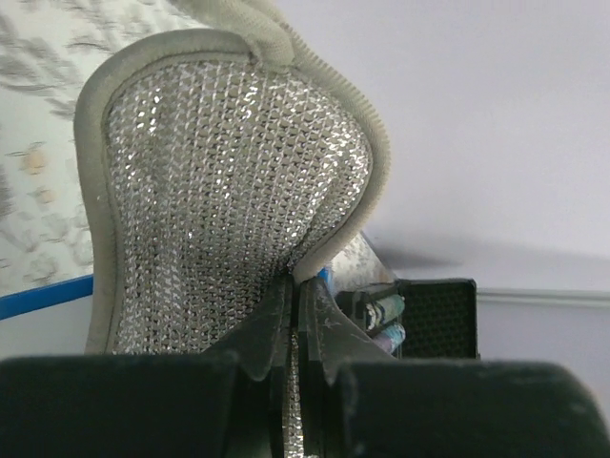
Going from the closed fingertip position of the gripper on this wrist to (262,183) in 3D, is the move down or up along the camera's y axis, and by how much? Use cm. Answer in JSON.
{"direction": "up", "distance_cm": 3.4}

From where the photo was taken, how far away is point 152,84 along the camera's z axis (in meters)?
0.11

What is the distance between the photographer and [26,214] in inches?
8.48

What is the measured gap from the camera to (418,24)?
0.34 m

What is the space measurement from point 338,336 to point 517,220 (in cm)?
65.5

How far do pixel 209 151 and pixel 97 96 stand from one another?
3.3cm

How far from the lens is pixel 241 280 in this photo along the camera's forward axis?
13.9 centimetres

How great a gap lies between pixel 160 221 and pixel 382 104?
36.2 centimetres

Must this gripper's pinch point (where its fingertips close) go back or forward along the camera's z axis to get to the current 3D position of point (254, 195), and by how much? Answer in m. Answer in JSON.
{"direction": "back", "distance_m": 0.021}

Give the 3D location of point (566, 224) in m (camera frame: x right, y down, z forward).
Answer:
(0.409, -0.007, 0.634)

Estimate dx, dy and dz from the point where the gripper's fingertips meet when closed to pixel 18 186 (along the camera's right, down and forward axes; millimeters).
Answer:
(-148, -42, 63)

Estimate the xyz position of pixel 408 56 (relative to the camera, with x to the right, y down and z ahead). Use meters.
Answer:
(0.095, -0.157, 0.374)

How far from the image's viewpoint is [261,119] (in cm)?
12.0

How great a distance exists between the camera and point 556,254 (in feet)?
2.48

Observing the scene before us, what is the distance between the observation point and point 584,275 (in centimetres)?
83.3

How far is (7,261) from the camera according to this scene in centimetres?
20.6

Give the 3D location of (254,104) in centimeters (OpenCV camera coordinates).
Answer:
(-1.5, -3.6, 11.8)

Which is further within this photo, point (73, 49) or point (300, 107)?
point (73, 49)

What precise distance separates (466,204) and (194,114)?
0.58m

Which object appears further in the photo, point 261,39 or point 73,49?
point 73,49

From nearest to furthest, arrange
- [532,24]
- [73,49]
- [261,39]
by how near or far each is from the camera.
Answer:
[261,39], [73,49], [532,24]

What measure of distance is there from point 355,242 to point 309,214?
575 mm

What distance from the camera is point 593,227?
62.9cm

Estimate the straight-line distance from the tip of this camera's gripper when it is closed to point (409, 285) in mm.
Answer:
669

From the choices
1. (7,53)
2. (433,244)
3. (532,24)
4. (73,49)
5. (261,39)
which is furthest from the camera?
(433,244)

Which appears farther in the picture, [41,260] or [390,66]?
[390,66]

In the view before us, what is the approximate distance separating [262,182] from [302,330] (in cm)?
5.3
